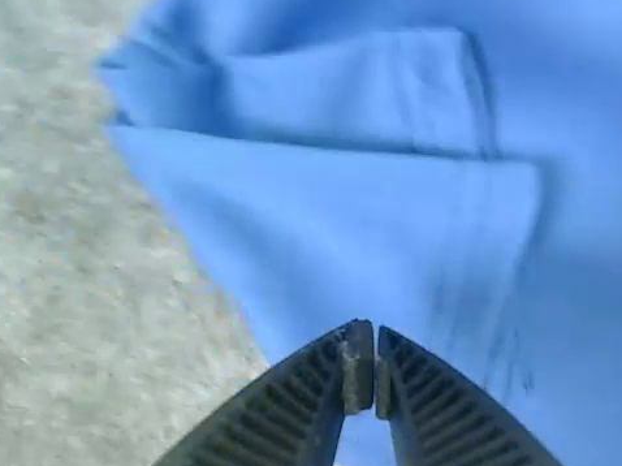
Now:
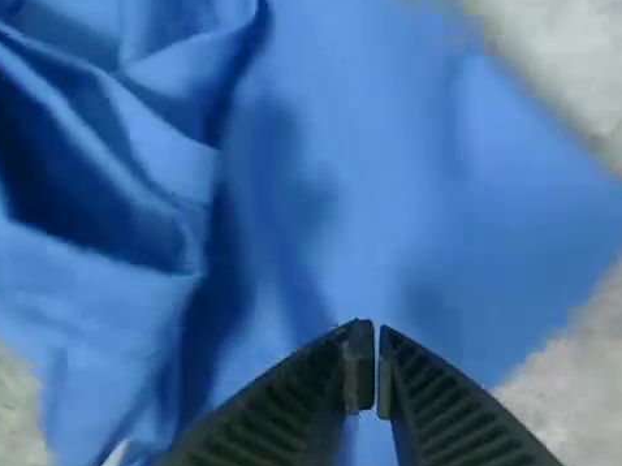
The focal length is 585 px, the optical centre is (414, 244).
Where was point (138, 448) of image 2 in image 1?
hidden
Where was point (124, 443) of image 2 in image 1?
hidden
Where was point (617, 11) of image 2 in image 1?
out of view
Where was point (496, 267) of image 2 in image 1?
out of view
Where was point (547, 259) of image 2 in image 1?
out of view
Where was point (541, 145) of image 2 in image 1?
out of view
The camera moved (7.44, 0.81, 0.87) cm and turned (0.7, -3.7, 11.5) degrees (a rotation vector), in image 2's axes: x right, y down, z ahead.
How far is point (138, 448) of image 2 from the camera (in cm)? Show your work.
In image 1: hidden, so can't triangulate
Depth by eye ~ 16.0 cm
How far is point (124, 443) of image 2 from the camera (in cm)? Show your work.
In image 1: hidden, so can't triangulate
Depth by eye ~ 15.9 cm
